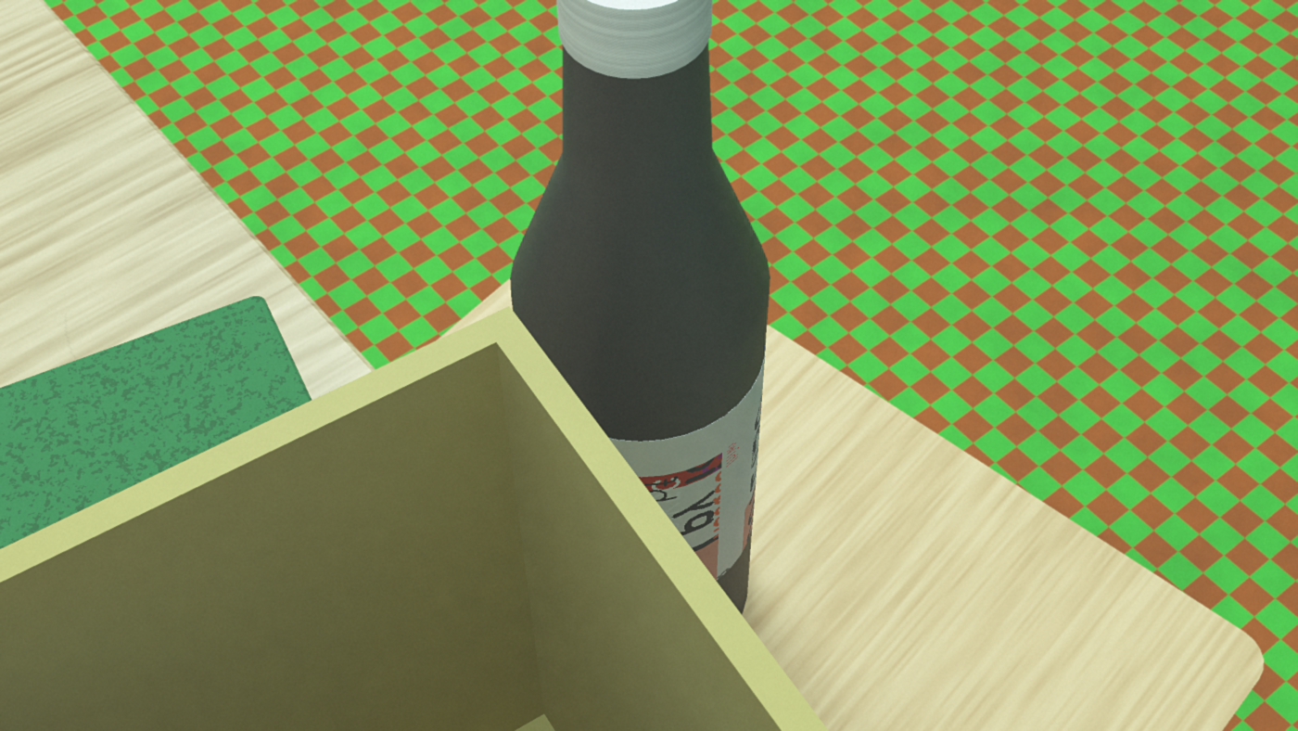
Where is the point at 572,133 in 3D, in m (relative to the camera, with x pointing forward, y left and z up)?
(0.348, 0.015, 0.047)

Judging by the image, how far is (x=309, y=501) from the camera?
34.7 centimetres

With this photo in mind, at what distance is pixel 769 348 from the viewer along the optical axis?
0.558 metres

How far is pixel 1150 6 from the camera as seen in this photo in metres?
1.731

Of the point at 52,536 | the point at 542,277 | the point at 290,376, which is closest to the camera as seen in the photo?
the point at 52,536

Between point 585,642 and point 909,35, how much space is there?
1.398m

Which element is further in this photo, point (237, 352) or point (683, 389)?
point (237, 352)

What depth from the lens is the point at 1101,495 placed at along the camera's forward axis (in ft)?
4.518

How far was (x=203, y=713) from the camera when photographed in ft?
1.248

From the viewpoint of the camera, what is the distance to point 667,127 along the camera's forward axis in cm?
33.9

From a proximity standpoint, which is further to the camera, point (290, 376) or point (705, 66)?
point (290, 376)

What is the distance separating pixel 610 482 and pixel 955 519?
220 millimetres

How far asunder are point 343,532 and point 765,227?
1.216 meters

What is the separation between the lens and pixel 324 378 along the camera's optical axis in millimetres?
553

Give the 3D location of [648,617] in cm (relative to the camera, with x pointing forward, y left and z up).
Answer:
(33.6, 0.0, -4.9)

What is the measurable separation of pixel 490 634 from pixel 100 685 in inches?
4.16

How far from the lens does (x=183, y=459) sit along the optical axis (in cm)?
48.6

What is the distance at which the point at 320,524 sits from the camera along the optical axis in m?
0.355

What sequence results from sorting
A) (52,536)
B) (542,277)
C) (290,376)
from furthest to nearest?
(290,376)
(542,277)
(52,536)

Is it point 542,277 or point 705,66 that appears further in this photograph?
point 542,277

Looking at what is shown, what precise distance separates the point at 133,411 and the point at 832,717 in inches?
8.58

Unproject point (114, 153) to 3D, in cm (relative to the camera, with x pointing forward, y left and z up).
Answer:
(61.5, 19.1, 7.6)

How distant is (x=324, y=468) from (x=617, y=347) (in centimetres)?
7.0
